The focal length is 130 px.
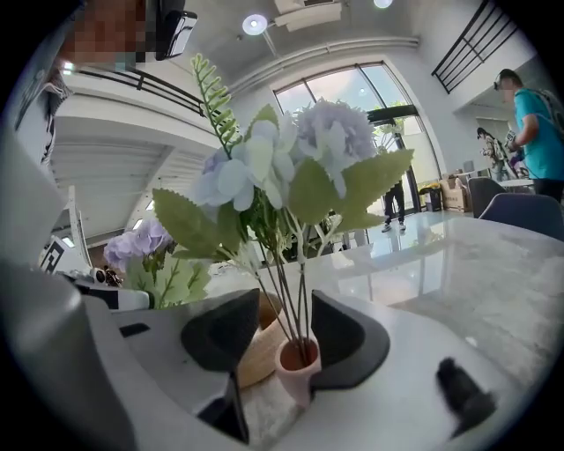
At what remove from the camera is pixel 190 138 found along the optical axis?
148.2cm

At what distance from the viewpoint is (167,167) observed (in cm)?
210.1

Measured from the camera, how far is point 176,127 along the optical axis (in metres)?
1.253

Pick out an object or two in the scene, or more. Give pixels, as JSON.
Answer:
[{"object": "small pink vase", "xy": [298, 361]}, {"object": "thin stems", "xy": [285, 286]}, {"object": "basket", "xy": [263, 339]}]

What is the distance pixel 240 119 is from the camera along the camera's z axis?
10.144ft

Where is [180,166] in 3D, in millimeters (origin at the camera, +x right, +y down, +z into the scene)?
(-2248, -1273, 2292)

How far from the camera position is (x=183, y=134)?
1365 millimetres

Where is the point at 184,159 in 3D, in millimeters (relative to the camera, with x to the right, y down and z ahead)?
(-2050, -1338, 2188)

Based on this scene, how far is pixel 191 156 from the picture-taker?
7.218 feet

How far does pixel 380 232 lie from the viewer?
235.6 centimetres

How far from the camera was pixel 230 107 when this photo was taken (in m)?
3.056
